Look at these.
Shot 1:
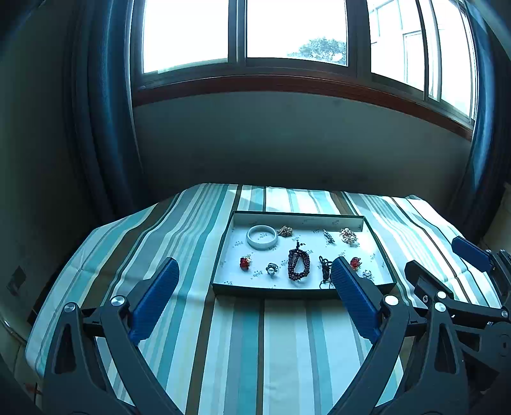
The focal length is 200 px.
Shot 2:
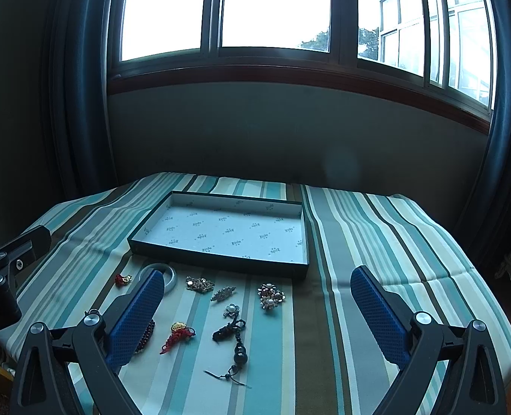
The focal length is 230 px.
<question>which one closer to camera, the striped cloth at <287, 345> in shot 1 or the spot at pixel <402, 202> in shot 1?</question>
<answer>the striped cloth at <287, 345> in shot 1</answer>
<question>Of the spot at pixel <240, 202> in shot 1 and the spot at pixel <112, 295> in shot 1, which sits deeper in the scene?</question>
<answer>the spot at pixel <240, 202> in shot 1</answer>
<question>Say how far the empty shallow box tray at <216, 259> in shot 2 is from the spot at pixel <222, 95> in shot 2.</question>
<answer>approx. 0.724 m</answer>
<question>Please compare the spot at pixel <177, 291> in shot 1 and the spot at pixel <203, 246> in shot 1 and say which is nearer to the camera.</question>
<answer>the spot at pixel <177, 291> in shot 1</answer>
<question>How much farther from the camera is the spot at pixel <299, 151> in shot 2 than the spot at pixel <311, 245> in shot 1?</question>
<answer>0.526 m</answer>
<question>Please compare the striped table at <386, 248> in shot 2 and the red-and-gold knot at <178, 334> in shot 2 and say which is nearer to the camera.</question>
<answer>the red-and-gold knot</answer>
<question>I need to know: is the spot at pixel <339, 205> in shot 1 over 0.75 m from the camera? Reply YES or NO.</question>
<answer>NO</answer>
